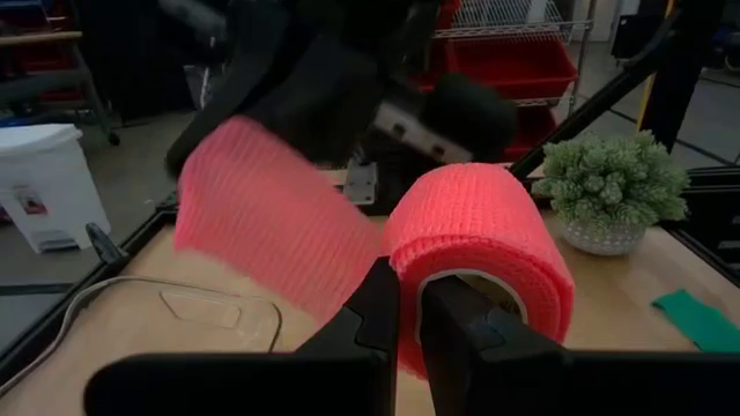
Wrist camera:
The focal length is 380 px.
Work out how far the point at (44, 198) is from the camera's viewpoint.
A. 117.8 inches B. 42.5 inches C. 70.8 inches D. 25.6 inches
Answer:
C
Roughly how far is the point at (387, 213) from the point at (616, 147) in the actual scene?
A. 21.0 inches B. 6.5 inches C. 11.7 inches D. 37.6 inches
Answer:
C
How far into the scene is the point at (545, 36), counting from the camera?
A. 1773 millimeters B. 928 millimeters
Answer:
A
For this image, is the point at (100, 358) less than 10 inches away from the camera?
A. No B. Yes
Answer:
A
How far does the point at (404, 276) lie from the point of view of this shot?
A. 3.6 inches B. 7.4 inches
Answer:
A
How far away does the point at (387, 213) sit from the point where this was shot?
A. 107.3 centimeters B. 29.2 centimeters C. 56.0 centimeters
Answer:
C
